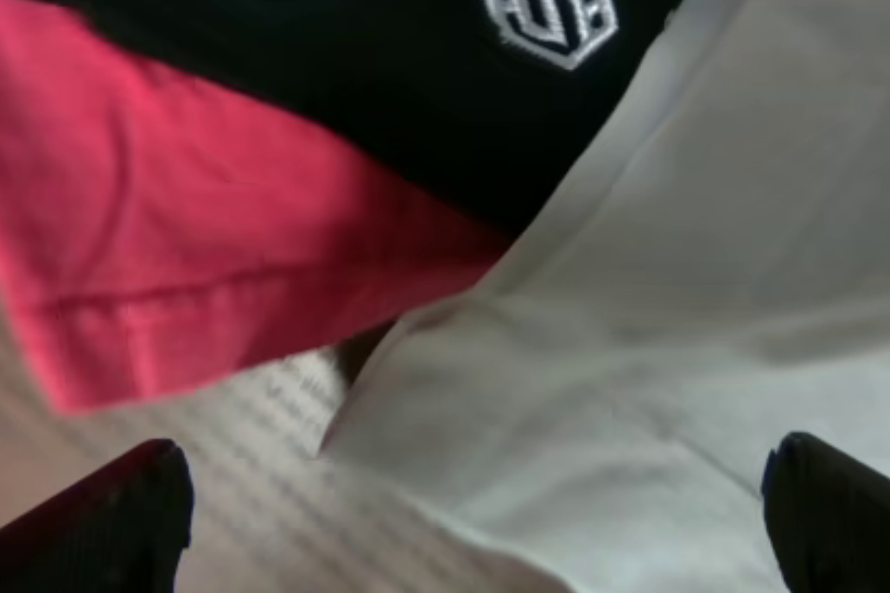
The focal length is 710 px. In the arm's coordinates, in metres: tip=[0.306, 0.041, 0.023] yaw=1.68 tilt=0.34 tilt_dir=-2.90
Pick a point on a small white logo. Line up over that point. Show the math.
Small white logo: at (552, 1)
Spot straight below the gripper: (479, 400)
Gap right in the picture ≈ 0.011 m
Gap up in the picture ≈ 0.065 m
Picture right, in the arm's axes = (cos(yaw), sin(yaw)) = (cos(1.68), sin(1.68)) = (-0.109, 0.994)
Picture up, in the arm's axes = (-sin(yaw), cos(yaw)) = (-0.994, -0.109)
Move = gap right × picture right + gap up × picture up = 0.011 × (-0.109, 0.994) + 0.065 × (-0.994, -0.109) = (-0.066, 0.004) m
New position = tip + move = (0.306, 0.041) + (-0.066, 0.004) = (0.240, 0.045) m
Distance to move = √((-0.066)² + 0.004²) = 0.066 m
Lined up to begin with (within 0.02 m)? 0.066 ≥ 0.02, so no
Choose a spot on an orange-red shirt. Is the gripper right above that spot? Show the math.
Orange-red shirt: at (150, 246)
Spot straight below the gripper: (479, 400)
Gap right in the picture ≈ -0.055 m
Gap up in the picture ≈ 0.027 m
Picture right, in the arm's axes = (cos(yaw), sin(yaw)) = (cos(1.68), sin(1.68)) = (-0.109, 0.994)
Picture up, in the arm's axes = (-sin(yaw), cos(yaw)) = (-0.994, -0.109)
Move = gap right × picture right + gap up × picture up = -0.055 × (-0.109, 0.994) + 0.027 × (-0.994, -0.109) = (-0.021, -0.058) m
New position = tip + move = (0.306, 0.041) + (-0.021, -0.058) = (0.285, -0.017) m
Distance to move = √((-0.021)² + (-0.058)²) = 0.062 m
Lined up (within 0.02 m)? 0.062 ≥ 0.02, so no
